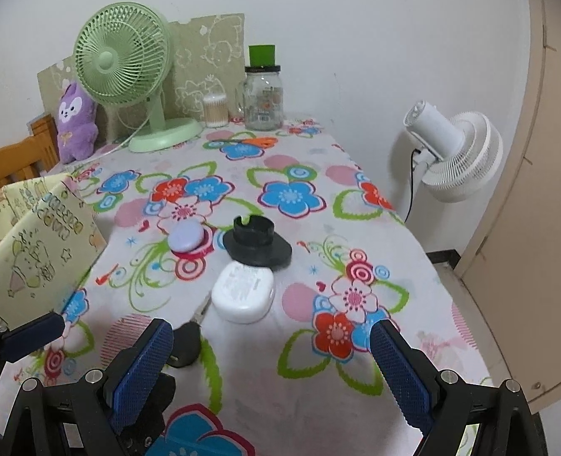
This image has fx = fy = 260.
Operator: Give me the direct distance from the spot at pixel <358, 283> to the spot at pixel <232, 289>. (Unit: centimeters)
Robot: Around 11 centimeters.
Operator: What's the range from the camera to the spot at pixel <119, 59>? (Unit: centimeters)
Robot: Maybe 30 centimeters.
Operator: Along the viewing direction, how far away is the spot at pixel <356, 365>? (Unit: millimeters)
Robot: Roughly 153 millimeters.
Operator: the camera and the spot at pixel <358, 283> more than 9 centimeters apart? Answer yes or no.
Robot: Yes.
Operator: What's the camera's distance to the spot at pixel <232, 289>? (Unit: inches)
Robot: I'd say 7 inches.
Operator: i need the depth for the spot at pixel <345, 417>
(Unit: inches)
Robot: 5 inches from the camera.
